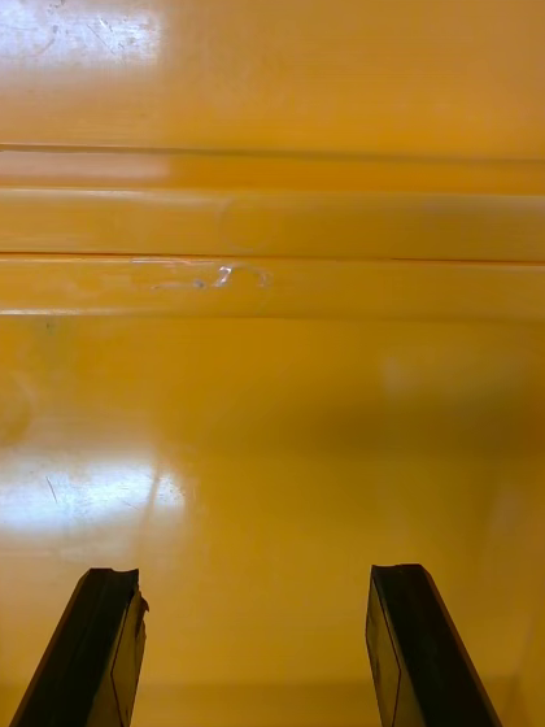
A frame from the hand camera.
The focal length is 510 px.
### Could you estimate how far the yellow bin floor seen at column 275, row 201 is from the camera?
roughly 10.8 cm

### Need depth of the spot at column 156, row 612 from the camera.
roughly 24.5 cm

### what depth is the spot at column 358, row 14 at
roughly 14.9 cm

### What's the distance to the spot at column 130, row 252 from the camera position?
roughly 11.1 cm

